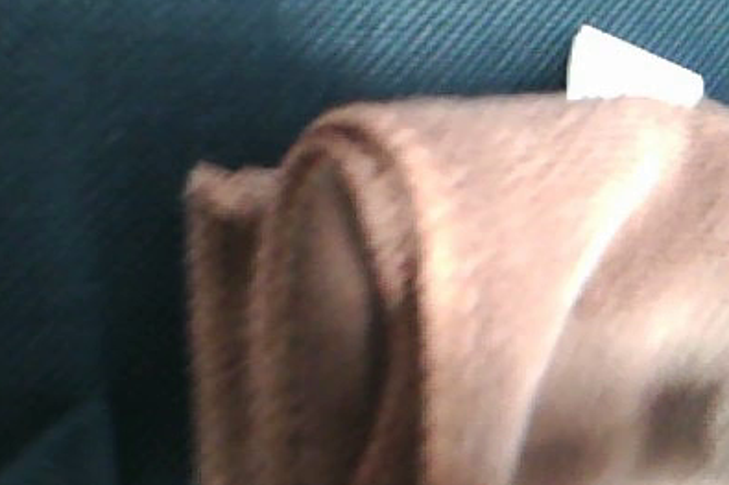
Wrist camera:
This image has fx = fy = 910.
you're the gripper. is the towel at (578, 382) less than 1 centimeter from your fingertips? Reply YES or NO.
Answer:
NO
